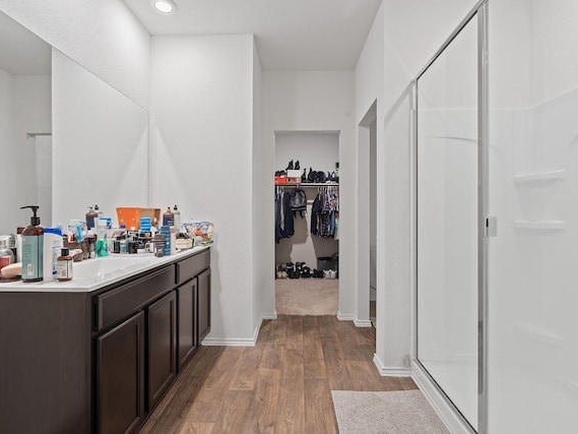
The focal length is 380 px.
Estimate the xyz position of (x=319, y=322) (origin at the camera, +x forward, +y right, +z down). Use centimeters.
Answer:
(403, 32, 112)

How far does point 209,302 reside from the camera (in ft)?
10.7

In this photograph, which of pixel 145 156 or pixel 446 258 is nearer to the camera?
pixel 446 258

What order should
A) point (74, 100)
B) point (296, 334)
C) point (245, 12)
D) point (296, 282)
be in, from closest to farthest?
point (74, 100) → point (245, 12) → point (296, 334) → point (296, 282)

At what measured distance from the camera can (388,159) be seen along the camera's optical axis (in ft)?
8.85

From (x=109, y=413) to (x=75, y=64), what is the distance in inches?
74.9

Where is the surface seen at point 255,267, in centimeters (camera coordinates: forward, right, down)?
(353, -31, 47)

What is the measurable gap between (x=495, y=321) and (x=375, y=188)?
343 centimetres

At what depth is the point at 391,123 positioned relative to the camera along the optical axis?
2.69 m

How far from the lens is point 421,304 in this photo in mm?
2518

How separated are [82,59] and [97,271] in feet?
4.23

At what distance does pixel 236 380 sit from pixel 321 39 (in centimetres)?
291

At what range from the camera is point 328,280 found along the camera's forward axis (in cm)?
607

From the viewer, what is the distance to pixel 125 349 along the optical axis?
1.68 metres

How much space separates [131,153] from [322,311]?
2.69m

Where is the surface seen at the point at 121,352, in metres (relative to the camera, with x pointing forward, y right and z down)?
(1.64, -0.73, 0.59)

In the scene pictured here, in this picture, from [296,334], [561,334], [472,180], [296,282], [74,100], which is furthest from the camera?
[296,282]

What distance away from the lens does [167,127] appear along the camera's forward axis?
131 inches

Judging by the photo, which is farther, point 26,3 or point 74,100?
point 74,100

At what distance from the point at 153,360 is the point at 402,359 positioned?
168cm

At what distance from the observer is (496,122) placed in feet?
5.19

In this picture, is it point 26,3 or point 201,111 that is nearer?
point 26,3

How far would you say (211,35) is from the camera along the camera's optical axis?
332cm
